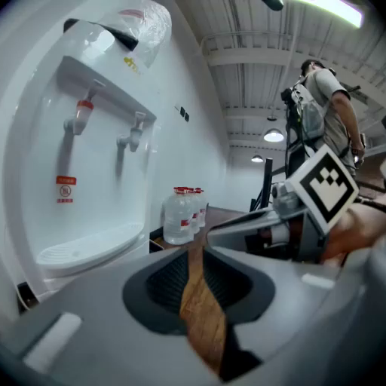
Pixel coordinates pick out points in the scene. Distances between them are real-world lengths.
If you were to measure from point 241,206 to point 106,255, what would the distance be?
13.750ft

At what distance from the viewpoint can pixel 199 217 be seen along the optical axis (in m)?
1.281

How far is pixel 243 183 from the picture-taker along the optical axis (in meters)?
3.984

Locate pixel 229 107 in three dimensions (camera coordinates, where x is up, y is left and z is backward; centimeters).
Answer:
(222.3, -97.4, -247.2)

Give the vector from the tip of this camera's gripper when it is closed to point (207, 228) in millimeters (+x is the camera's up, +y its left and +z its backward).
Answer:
(-399, -185, -1277)

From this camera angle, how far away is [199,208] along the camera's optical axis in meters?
1.233

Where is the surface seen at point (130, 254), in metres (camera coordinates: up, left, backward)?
(-0.150, 0.149, -0.232)

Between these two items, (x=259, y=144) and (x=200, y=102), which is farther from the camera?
(x=259, y=144)

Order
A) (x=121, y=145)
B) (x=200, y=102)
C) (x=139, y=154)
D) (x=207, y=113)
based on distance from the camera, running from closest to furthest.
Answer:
(x=121, y=145) < (x=139, y=154) < (x=200, y=102) < (x=207, y=113)

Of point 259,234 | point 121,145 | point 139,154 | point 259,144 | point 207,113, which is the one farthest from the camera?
point 259,144

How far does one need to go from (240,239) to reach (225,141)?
3.644 m

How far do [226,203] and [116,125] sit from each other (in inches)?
162.21

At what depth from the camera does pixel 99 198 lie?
0.178 metres

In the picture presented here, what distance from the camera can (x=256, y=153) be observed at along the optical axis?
402.1 centimetres

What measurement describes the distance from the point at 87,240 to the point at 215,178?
2688 millimetres

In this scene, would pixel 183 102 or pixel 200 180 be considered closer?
pixel 183 102

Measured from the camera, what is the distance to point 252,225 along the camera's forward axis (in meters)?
0.125

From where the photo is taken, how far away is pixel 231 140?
3871mm

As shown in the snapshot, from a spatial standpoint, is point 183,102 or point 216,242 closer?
point 216,242

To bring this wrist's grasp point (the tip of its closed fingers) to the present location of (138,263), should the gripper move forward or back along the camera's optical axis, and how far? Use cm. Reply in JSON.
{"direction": "back", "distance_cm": 3.9}

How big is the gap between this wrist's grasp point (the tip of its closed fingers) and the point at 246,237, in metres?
0.061

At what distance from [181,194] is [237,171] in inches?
145.03

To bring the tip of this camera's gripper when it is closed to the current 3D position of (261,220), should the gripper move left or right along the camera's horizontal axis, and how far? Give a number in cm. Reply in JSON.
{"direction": "right", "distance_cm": 8.3}

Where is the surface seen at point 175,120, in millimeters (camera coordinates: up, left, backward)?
(705, 167, -985)

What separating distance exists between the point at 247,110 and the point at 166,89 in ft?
8.508

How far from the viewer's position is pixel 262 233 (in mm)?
113

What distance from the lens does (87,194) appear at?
15.5 centimetres
